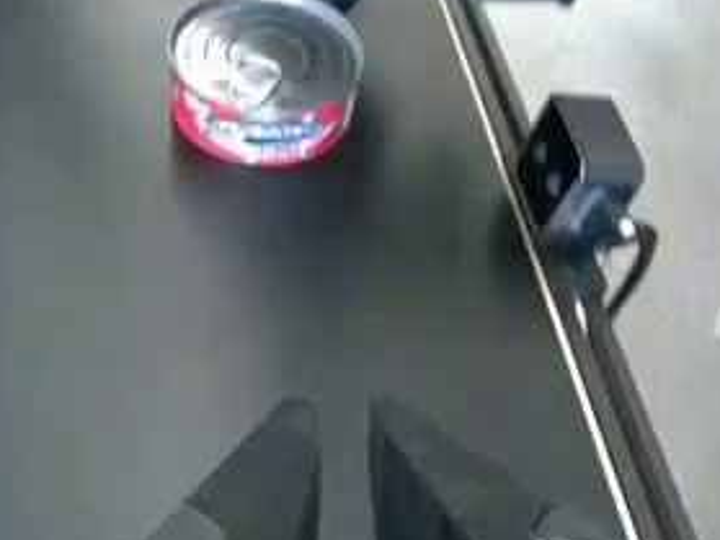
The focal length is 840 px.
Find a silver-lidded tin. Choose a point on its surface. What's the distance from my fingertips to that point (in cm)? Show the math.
Where the fingertips would meet: pixel (345, 431), depth ~ 11.0 cm
Silver-lidded tin: pixel (264, 42), depth ~ 36.7 cm
Forward = object depth - fingertip depth = 36.7 - 11.0 = 25.7 cm
Right of the fingertips ~ -1.2 cm
Down from the fingertips ~ -12.5 cm
Total distance = sqrt(forward**2 + right**2 + down**2) = sqrt(25.7**2 + (-1.2)**2 + (-12.5)**2) = 28.6 cm
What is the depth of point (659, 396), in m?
1.286
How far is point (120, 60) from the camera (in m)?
0.406
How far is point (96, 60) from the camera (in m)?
0.404
